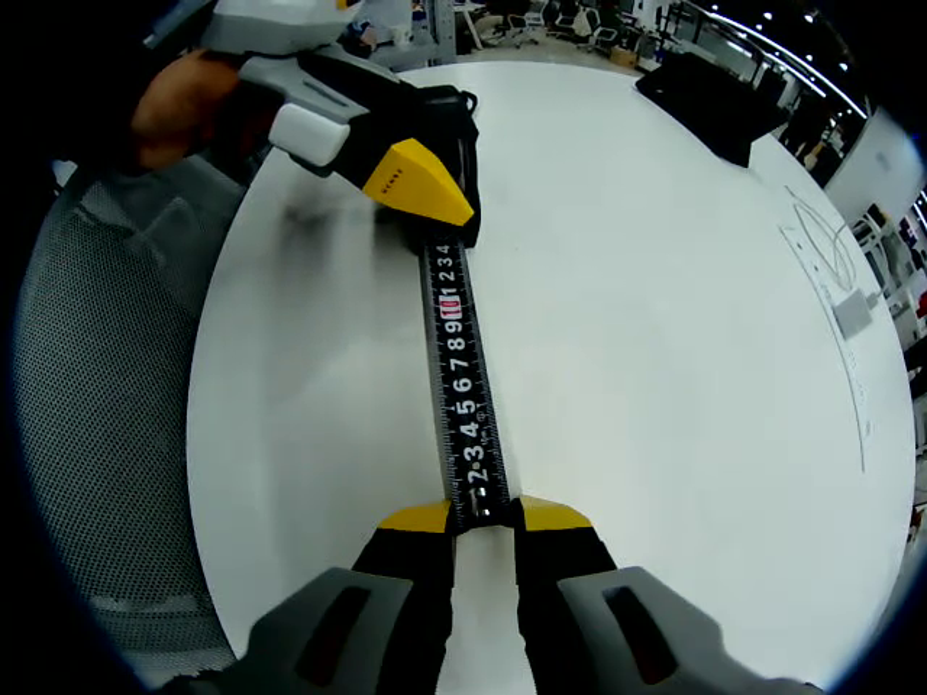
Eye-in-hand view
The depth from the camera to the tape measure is 12.1 cm.
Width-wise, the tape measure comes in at 2.3 cm.
